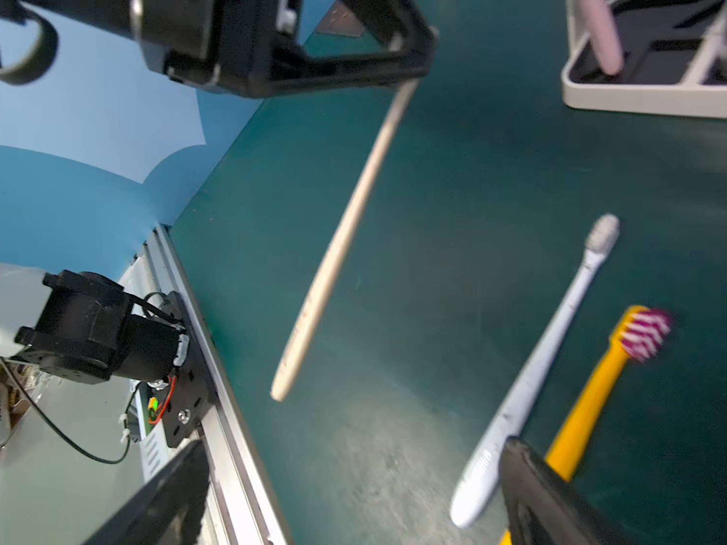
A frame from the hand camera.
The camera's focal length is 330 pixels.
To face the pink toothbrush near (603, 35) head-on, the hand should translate 158 mm to the right and 120 mm up.
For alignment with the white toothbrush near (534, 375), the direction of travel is right.
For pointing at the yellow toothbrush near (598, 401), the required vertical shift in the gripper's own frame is down.
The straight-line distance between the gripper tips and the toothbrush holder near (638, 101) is 272 mm.
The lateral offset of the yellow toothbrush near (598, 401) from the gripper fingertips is 128 mm to the right.
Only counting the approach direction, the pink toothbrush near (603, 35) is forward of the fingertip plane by 183 mm.
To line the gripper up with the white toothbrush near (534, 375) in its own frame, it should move 106 mm to the right and 44 mm down.
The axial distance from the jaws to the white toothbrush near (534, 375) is 82 mm.
